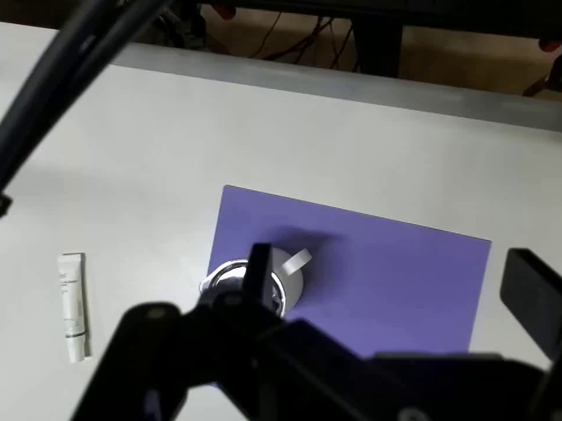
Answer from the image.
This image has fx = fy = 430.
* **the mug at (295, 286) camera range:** 48 centimetres.
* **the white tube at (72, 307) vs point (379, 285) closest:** Point (379, 285).
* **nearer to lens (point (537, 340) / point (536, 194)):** Point (537, 340).
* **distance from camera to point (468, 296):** 48 centimetres.
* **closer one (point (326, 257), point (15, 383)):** Point (326, 257).
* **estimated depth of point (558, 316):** 12 centimetres.
